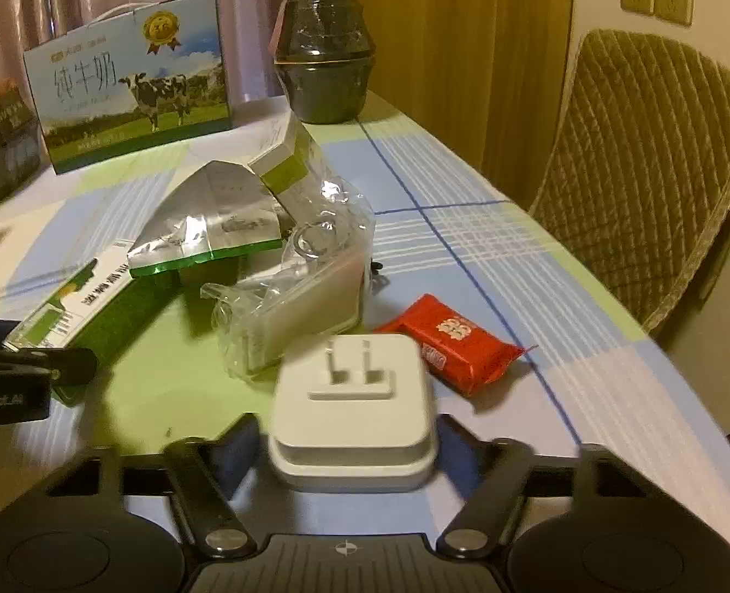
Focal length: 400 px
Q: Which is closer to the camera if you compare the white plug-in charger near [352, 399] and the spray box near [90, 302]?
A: the white plug-in charger
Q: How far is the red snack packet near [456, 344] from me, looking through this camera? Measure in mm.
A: 176 millimetres
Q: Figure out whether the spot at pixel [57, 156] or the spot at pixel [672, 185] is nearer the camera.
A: the spot at pixel [57, 156]
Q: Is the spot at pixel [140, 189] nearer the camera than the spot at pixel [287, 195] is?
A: no
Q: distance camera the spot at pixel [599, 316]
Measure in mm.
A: 223 millimetres
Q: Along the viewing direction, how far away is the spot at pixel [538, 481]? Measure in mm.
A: 82 millimetres
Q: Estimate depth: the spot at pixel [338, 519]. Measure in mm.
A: 135 millimetres
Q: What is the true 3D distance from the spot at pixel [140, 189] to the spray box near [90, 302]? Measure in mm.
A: 230 millimetres
